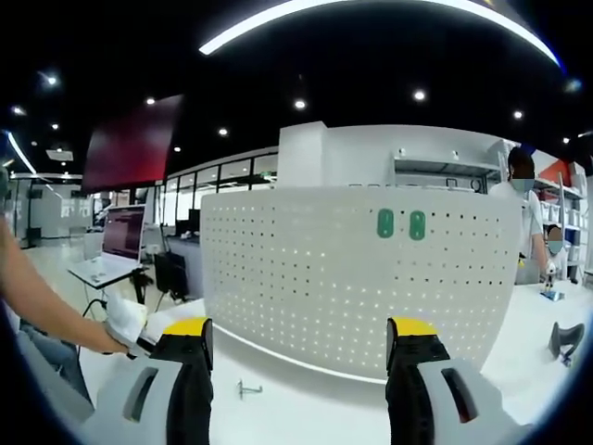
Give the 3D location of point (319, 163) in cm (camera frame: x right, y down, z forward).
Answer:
(27.5, -91.8, 261.2)

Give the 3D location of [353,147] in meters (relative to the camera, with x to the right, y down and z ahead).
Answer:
(0.802, -1.215, 2.659)

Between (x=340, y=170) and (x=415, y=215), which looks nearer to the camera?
(x=415, y=215)

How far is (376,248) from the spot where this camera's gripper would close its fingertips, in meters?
0.198

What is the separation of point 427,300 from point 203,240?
52.2cm

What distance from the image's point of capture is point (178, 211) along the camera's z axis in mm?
5141

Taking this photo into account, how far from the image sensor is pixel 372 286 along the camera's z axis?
29.3 cm

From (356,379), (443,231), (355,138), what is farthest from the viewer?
(355,138)

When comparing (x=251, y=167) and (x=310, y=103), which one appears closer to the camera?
(x=310, y=103)

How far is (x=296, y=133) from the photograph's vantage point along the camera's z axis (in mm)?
2769

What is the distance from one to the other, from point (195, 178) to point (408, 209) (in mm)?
5688

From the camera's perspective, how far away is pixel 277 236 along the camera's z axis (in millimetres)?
370

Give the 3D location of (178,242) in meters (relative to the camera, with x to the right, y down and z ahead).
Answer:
(-1.627, 0.172, 2.276)

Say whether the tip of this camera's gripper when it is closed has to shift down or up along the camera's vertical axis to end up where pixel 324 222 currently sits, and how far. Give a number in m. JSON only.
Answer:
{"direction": "up", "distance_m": 0.067}

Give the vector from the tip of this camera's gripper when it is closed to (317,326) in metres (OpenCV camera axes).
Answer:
(0.023, 0.128, 0.211)

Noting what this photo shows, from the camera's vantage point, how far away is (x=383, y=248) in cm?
28.6

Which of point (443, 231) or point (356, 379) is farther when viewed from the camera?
point (356, 379)

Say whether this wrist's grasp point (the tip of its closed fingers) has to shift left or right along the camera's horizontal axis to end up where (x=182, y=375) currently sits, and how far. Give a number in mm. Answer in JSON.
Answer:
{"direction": "left", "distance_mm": 55}

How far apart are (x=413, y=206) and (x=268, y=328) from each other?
37.4cm

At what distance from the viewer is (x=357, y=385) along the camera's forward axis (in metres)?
0.282

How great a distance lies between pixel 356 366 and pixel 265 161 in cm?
402.0

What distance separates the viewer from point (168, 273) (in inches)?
82.55

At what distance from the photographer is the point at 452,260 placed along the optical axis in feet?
0.766

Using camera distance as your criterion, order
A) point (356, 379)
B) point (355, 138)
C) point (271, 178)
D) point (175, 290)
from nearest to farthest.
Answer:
point (356, 379), point (175, 290), point (355, 138), point (271, 178)

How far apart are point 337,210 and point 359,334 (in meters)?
0.222

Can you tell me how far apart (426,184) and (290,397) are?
9.057 feet

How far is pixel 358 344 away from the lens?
303 mm
